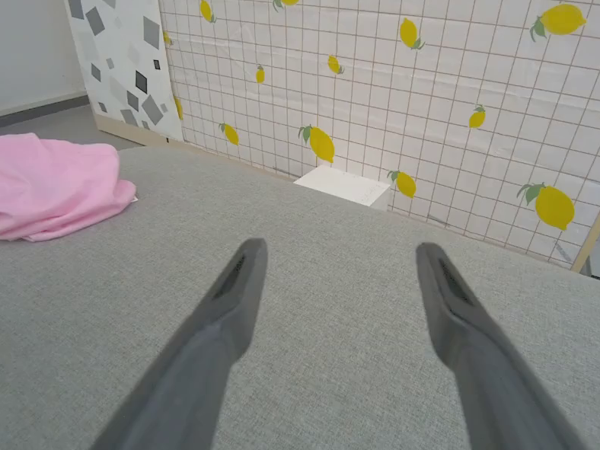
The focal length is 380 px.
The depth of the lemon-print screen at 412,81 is 821 mm.
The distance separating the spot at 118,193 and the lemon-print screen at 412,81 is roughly 663 mm.
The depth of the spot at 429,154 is 874 mm.
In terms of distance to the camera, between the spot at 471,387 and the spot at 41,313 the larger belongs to the spot at 41,313.
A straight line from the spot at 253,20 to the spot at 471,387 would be 1083 mm long.
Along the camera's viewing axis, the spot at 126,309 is 312 mm out.
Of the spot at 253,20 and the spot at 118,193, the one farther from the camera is the spot at 253,20.
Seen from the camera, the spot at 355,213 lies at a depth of 448 mm.
